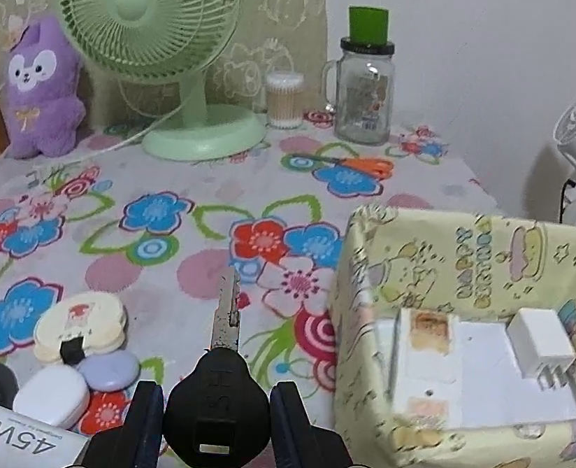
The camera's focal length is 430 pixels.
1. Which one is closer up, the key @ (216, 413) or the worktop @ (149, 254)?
The key
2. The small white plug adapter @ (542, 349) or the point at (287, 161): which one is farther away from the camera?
The point at (287, 161)
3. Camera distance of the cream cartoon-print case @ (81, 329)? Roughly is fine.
28 centimeters
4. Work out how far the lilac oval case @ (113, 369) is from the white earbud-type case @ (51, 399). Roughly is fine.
5 centimeters
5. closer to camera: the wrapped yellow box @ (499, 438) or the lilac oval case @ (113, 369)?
The wrapped yellow box
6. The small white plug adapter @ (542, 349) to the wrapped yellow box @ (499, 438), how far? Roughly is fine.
15 centimeters
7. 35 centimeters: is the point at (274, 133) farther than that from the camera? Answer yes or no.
Yes
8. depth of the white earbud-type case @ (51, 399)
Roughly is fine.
23 centimeters
